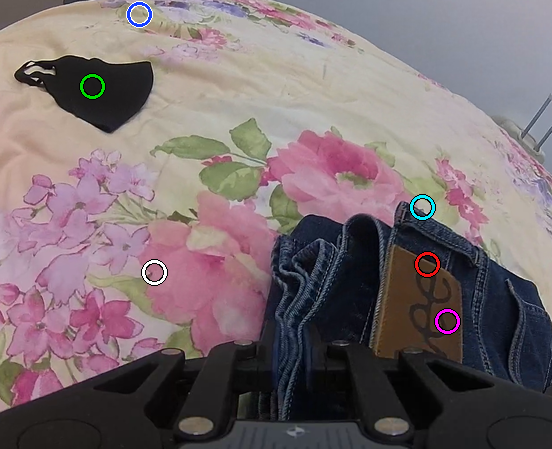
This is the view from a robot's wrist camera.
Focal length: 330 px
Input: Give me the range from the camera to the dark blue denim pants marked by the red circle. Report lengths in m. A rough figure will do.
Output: 0.16 m
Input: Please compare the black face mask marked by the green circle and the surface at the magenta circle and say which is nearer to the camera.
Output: The surface at the magenta circle
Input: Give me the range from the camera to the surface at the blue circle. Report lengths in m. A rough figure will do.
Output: 0.40 m
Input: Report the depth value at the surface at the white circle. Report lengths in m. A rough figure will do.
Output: 0.16 m
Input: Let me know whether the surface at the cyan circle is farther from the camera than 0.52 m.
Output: No
